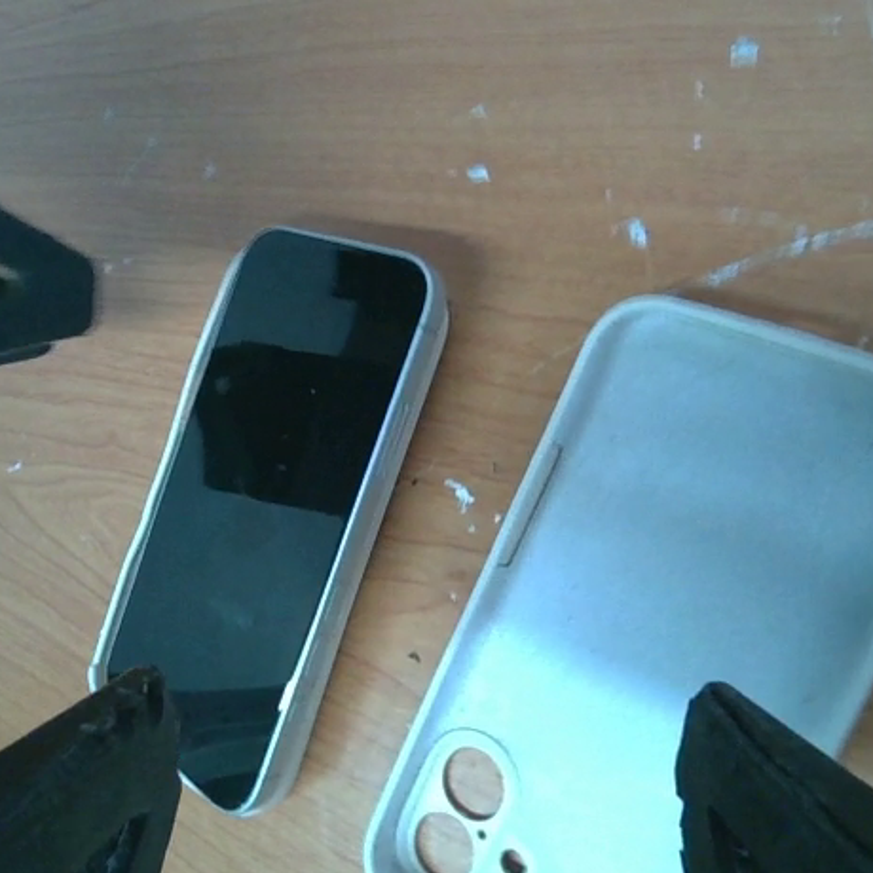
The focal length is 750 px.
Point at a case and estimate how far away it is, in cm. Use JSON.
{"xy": [741, 494], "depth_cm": 15.2}
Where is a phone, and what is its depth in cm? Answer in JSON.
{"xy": [315, 359], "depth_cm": 19.1}
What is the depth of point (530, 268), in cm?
18.6
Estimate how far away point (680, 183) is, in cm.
17.1
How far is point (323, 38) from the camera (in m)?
0.23
